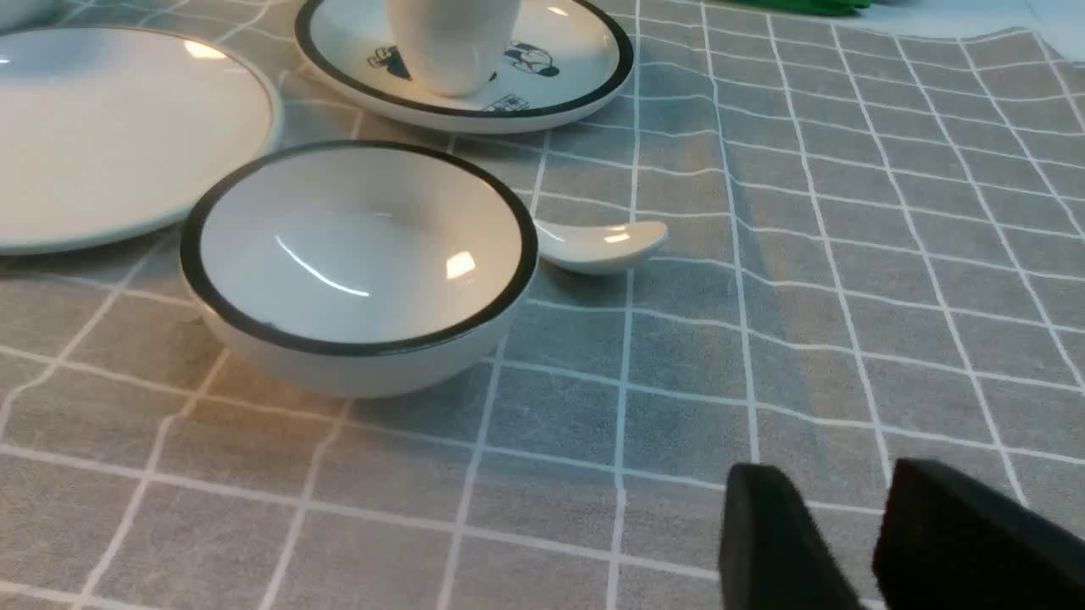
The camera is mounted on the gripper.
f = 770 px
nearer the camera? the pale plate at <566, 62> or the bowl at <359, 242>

bowl

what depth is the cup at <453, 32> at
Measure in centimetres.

38.8

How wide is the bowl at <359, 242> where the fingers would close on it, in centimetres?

10.8

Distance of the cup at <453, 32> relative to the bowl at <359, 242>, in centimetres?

15.3

